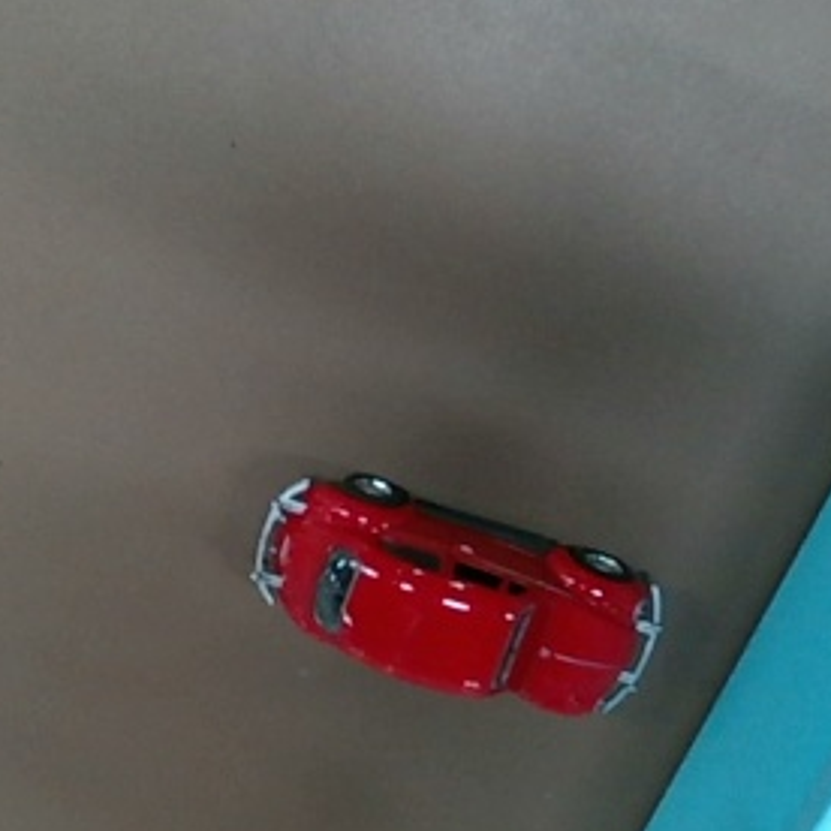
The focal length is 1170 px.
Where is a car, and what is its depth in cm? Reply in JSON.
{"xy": [462, 603], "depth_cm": 30.3}
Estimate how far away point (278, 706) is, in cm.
36.0
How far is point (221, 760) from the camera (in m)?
0.368
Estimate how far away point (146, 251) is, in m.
0.318
